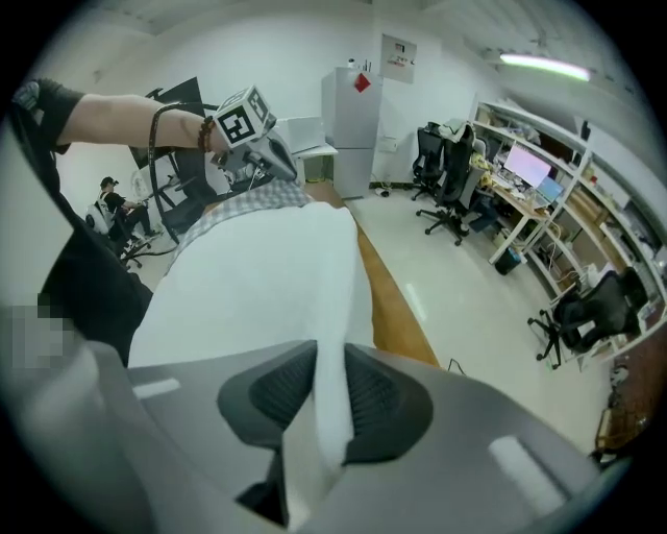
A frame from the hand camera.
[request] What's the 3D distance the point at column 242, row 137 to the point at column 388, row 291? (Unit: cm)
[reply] Taking depth into account, the point at column 242, row 137 and the point at column 388, row 291 are 41.3cm apart.
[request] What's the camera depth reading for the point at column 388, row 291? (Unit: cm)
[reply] The image puts the point at column 388, row 291 at a depth of 36.3cm.
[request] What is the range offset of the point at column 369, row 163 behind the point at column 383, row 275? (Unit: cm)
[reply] The camera's distance to the point at column 369, row 163 is greater than its distance to the point at column 383, row 275 by 121.3cm.
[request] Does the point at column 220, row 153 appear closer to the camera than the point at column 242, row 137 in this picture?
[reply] No.
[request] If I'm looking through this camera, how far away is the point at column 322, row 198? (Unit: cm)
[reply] Along the camera's viewing axis, the point at column 322, row 198 is 61.0cm out.
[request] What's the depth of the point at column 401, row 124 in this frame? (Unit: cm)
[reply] The point at column 401, row 124 has a depth from the camera of 149.2cm.
